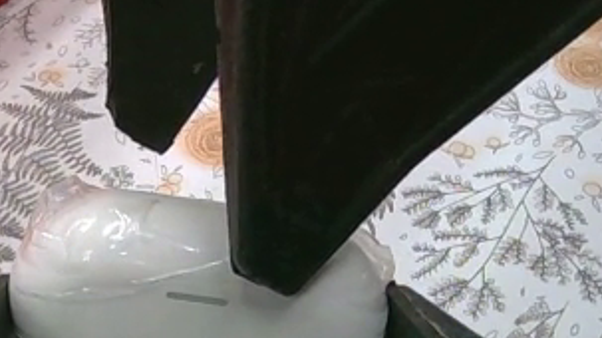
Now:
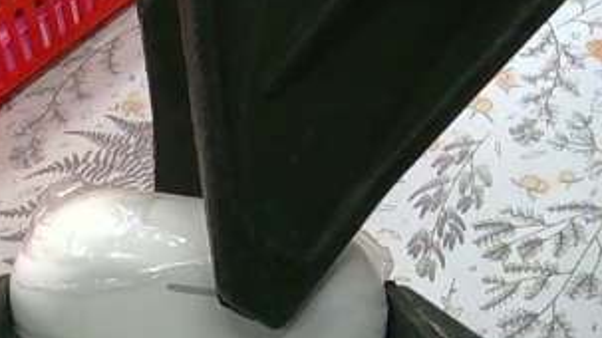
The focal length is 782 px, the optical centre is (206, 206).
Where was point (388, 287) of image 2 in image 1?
on the gripper
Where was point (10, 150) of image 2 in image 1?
out of view
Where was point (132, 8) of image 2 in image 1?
out of view
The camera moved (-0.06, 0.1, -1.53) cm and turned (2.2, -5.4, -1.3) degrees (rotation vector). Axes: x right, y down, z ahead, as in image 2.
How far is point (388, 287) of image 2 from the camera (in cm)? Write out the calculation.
Same point in image 1: it moves with the camera, so can't triangulate
Depth ≈ 14.1 cm
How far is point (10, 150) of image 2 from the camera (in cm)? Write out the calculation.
Same point in image 1: out of view, so can't triangulate
Depth ≈ 49.1 cm
